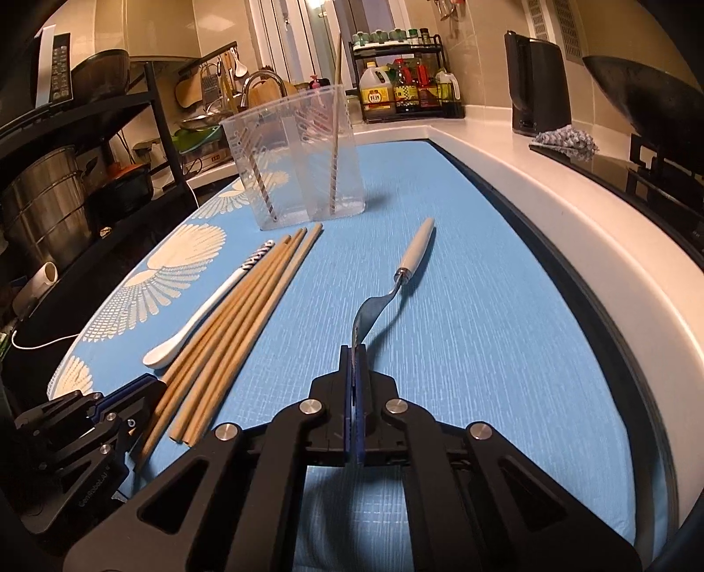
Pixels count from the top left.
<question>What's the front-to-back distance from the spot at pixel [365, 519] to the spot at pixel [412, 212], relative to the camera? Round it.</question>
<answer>21 centimeters</answer>
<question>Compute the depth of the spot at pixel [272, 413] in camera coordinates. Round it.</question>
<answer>13 centimeters</answer>
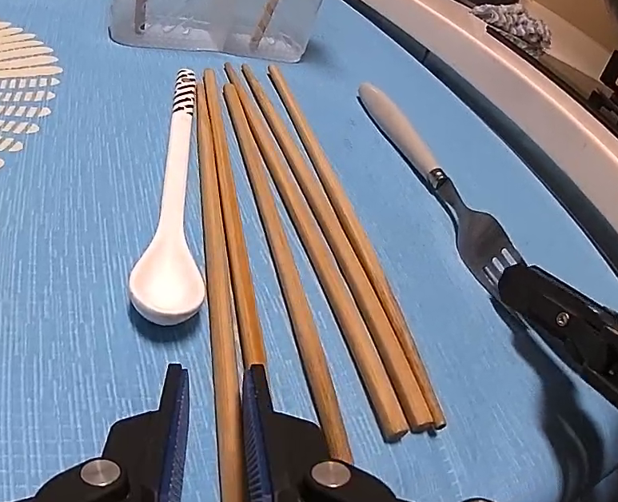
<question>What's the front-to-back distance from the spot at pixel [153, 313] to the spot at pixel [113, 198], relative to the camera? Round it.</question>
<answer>4 centimeters</answer>
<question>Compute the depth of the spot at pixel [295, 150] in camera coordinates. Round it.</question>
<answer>23 centimeters</answer>
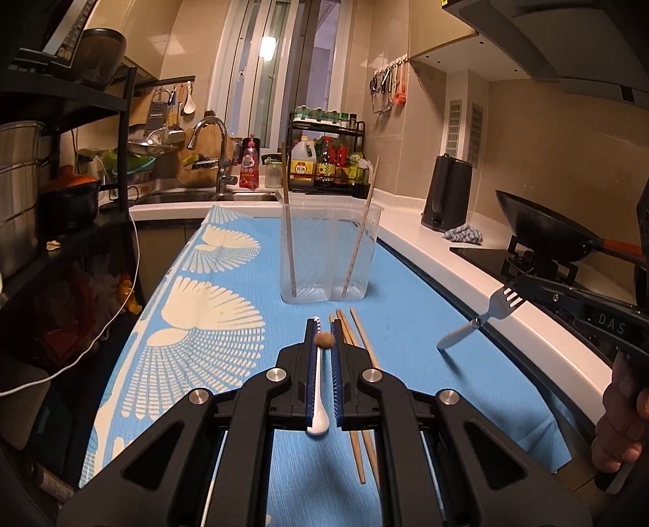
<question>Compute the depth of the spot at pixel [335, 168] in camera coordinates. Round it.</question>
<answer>120 centimeters</answer>
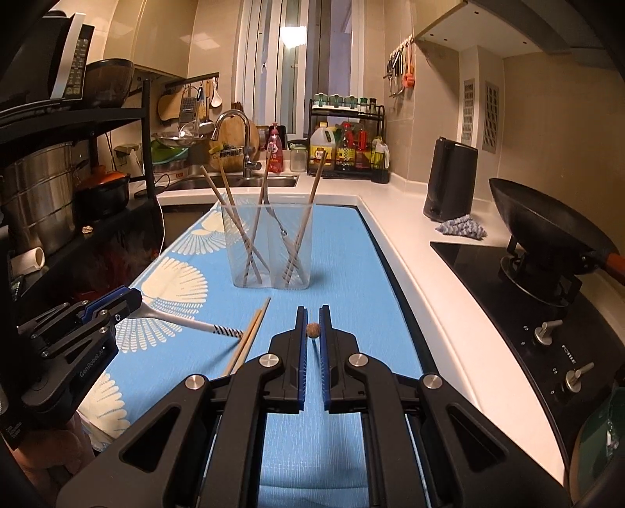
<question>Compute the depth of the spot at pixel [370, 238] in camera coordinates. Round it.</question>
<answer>63 centimeters</answer>
